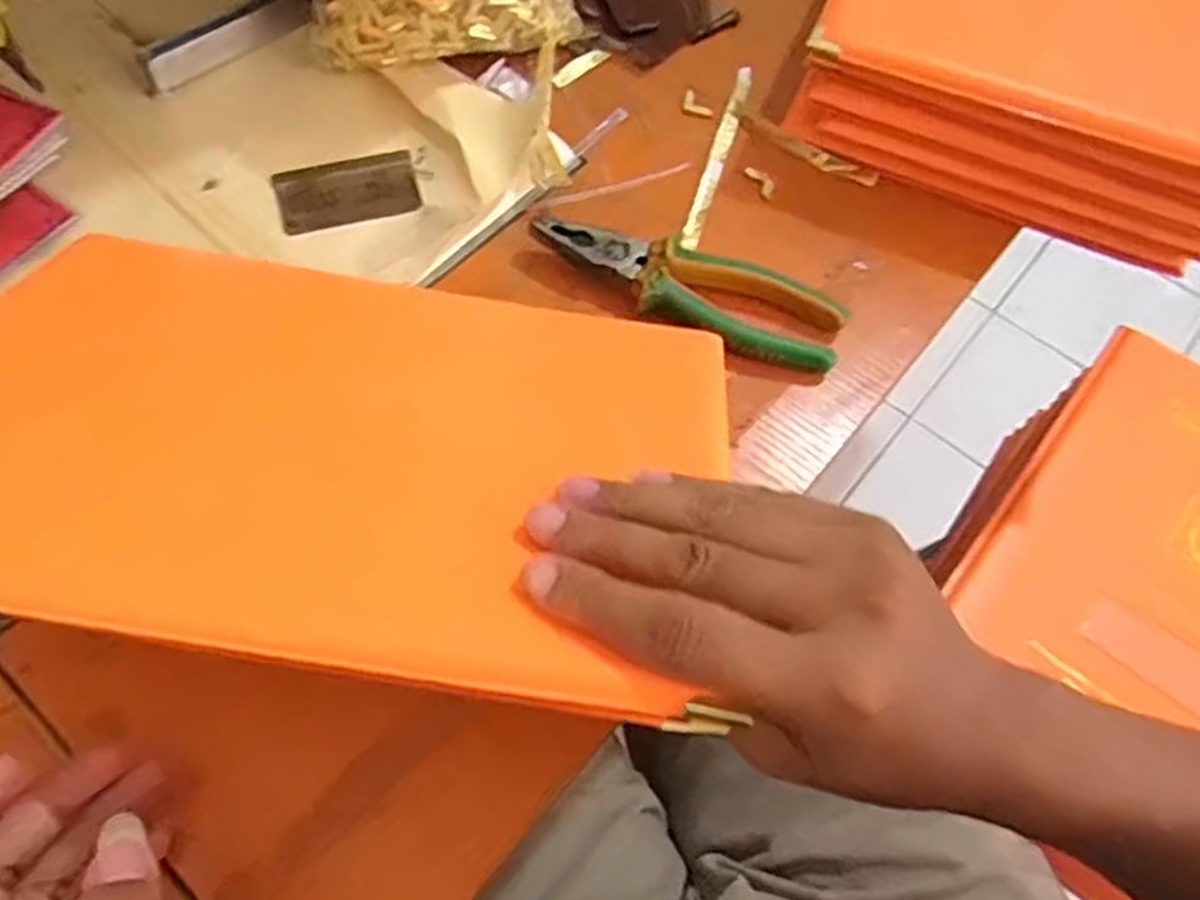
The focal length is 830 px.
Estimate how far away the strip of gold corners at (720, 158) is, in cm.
51.8
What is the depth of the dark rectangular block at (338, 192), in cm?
48.5
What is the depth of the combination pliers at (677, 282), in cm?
45.3
